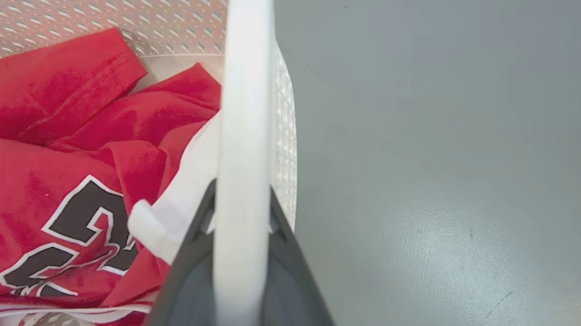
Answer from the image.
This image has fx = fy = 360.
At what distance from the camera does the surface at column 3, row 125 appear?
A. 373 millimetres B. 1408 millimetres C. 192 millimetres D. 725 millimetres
C
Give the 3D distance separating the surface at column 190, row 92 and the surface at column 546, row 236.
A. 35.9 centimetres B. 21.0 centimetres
B
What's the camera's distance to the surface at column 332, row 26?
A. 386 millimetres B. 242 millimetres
B
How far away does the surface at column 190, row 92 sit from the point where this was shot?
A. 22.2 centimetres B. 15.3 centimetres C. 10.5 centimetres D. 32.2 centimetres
A
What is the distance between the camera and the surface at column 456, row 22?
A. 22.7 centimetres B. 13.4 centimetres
A
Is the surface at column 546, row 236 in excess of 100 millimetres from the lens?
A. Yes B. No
A
